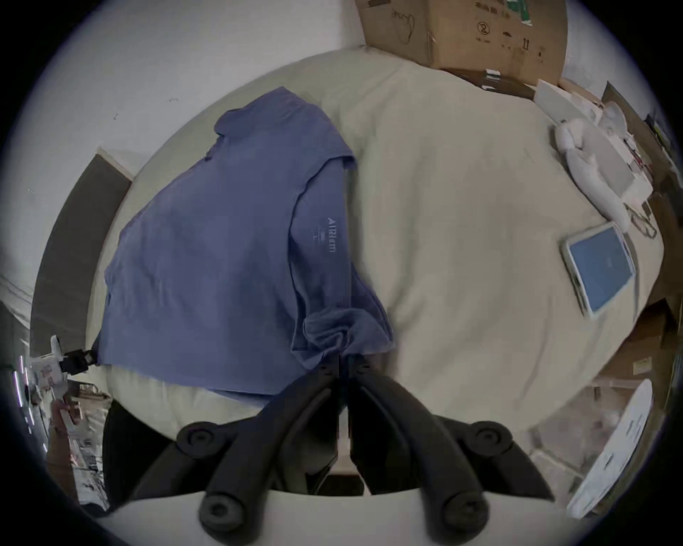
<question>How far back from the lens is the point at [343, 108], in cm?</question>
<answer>22.8 cm</answer>
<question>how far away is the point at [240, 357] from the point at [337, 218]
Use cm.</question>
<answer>13.5 cm</answer>
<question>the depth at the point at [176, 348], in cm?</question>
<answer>15.5 cm</answer>
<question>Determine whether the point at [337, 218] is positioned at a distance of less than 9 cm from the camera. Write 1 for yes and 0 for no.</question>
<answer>0</answer>
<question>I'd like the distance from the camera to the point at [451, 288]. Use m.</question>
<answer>0.120 m</answer>
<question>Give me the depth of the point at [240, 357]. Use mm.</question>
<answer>139 mm</answer>
